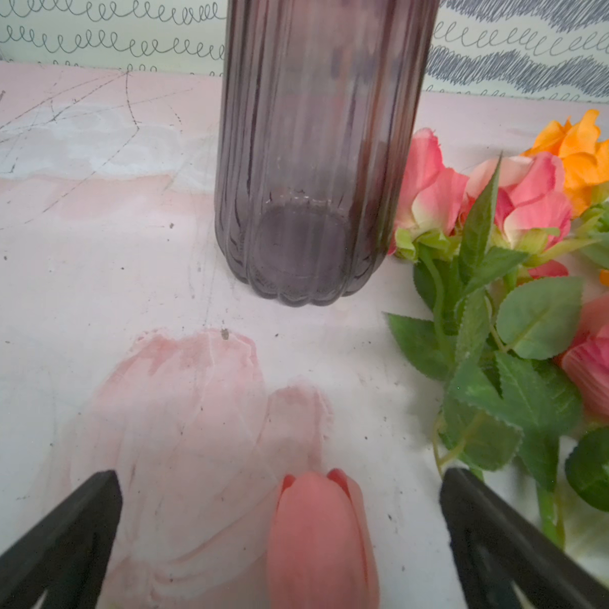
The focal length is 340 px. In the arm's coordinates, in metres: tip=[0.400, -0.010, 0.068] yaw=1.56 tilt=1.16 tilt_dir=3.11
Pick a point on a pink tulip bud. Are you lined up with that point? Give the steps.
Pink tulip bud: pixel (319, 537)
Going straight down, the gripper lands at: (278, 510)
Error right in the image ≈ 0.013 m
Error up in the image ≈ -0.008 m
Image right, in the arm's axes = (cos(yaw), sin(yaw)) = (cos(1.56), sin(1.56)) = (0.011, 1.000)
Image up, in the arm's axes = (-sin(yaw), cos(yaw)) = (-1.000, 0.011)
Move = error right × image right + error up × image up = 0.013 × (0.011, 1.000) + (-0.008) × (-1.000, 0.011) = (0.008, 0.013) m
Target = tip + move = (0.400, -0.010) + (0.008, 0.013) = (0.408, 0.003) m
Length of the move = √(0.008² + 0.013²) = 0.015 m
Lined up (within 0.02 m)? 0.015 < 0.02, so yes
